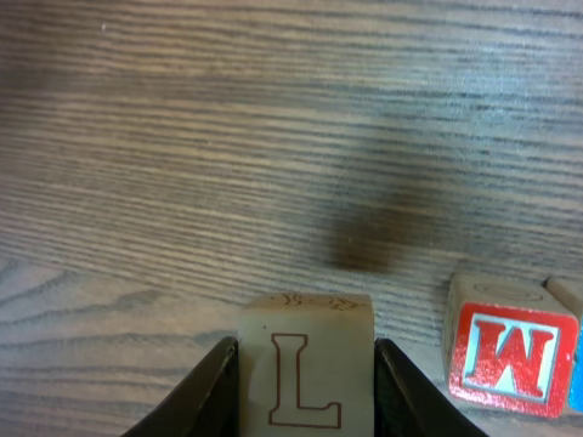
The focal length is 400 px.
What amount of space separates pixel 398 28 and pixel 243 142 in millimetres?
70

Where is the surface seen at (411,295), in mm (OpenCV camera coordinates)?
(44, 28, 143)

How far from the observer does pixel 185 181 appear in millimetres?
165

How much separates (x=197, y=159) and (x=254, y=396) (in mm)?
104

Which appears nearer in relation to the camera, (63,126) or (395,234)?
(395,234)

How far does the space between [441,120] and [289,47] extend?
6.1cm

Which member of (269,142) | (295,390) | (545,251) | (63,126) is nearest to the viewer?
(295,390)

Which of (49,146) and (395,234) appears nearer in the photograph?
(395,234)

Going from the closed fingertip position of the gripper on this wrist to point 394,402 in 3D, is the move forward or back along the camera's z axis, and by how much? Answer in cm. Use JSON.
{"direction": "back", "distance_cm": 2.0}

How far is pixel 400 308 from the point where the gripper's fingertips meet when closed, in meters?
0.06

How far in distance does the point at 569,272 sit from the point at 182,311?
0.15m

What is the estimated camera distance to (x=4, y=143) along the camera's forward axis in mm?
191

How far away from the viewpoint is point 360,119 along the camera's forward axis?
14.1 cm

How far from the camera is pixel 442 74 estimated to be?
132 millimetres

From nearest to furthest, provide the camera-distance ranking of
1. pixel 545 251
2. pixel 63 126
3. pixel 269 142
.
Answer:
1. pixel 545 251
2. pixel 269 142
3. pixel 63 126

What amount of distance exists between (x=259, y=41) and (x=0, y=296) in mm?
180

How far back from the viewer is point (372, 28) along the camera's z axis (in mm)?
137

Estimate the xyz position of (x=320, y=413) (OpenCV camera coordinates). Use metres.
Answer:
(0.006, 0.041, 0.083)

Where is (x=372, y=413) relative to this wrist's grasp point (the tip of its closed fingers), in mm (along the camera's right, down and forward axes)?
(13, 6, -14)

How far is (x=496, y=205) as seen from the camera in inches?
5.17

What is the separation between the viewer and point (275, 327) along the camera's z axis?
0.283 ft

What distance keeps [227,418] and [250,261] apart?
0.267ft

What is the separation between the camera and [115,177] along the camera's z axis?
0.573ft

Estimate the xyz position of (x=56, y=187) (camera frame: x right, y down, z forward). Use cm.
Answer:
(-10.8, -1.4, 18.5)

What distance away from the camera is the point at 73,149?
0.18 m

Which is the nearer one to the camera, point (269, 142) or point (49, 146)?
point (269, 142)

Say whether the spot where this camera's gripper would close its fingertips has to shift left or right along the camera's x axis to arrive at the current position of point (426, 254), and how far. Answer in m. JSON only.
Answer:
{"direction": "right", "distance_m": 0.045}
